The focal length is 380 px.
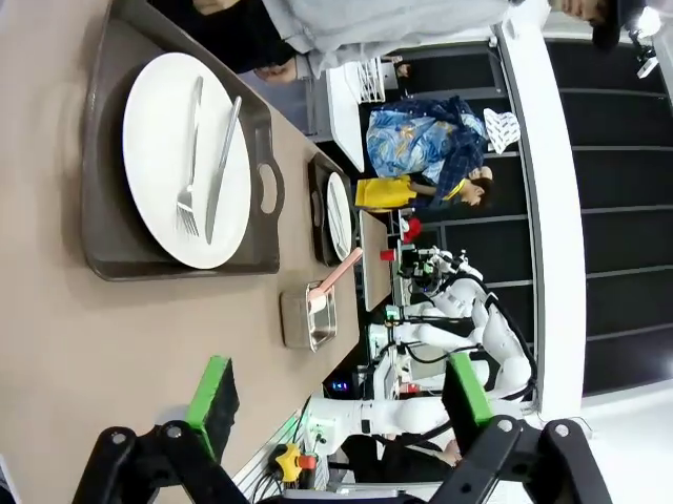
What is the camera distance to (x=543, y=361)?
4.11m

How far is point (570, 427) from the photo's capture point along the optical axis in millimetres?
89

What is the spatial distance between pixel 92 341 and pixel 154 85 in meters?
0.26

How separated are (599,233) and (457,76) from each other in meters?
2.85

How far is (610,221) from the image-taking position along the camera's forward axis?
12.602 feet

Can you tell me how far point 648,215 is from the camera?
3670 mm

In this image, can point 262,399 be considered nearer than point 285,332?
Yes

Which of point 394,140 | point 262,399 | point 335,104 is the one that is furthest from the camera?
point 394,140

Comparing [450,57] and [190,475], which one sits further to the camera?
[450,57]

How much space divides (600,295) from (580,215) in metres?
1.02

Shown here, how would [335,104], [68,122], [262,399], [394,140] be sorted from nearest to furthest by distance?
[68,122] < [262,399] < [335,104] < [394,140]

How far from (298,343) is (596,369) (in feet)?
15.84

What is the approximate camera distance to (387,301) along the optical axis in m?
3.10

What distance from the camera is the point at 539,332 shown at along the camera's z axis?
423.8cm

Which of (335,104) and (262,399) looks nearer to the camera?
(262,399)

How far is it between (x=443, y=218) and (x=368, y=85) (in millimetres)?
3166

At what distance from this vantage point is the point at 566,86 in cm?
396.7

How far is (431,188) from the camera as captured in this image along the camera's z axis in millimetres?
2029

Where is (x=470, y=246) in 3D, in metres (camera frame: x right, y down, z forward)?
(1.718, -0.150, 4.648)

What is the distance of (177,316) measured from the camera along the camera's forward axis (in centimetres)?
39.2

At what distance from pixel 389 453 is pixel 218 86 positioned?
239.3 cm

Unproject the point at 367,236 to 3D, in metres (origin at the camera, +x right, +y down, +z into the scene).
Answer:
(0.207, -0.137, 2.442)

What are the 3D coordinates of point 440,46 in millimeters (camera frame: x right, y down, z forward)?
(1507, -3043, 4776)
